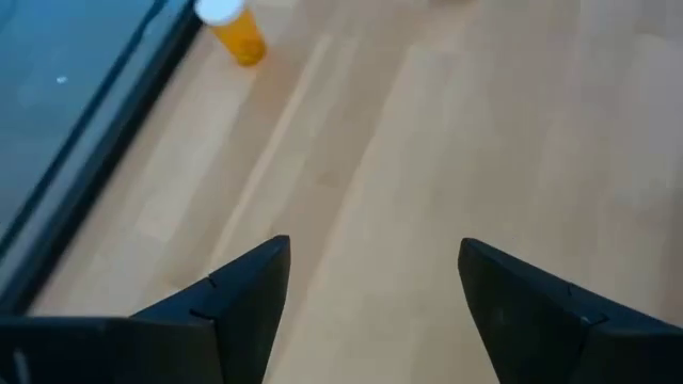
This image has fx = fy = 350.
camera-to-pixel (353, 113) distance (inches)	13
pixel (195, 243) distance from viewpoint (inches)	12
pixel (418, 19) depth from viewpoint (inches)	14
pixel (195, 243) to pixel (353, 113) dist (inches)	7
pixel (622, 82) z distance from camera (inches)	11
